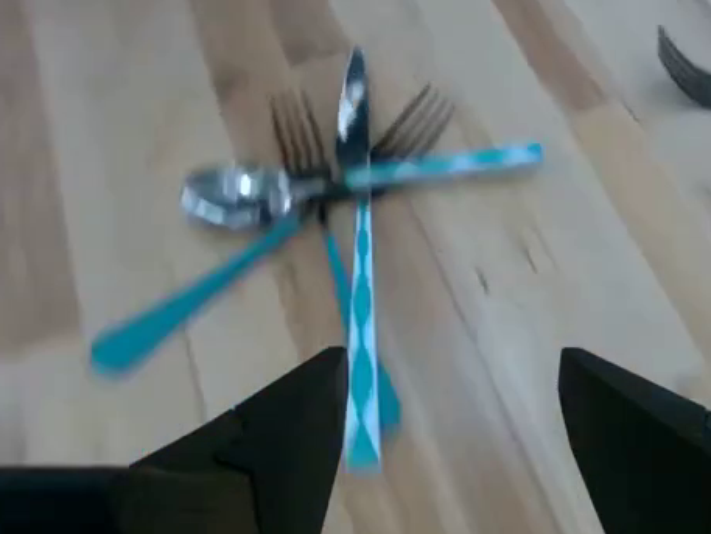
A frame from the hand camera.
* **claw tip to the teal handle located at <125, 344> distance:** 182 millimeters.
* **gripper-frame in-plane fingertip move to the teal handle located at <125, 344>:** Left: 140 millimeters, down: 51 millimeters.
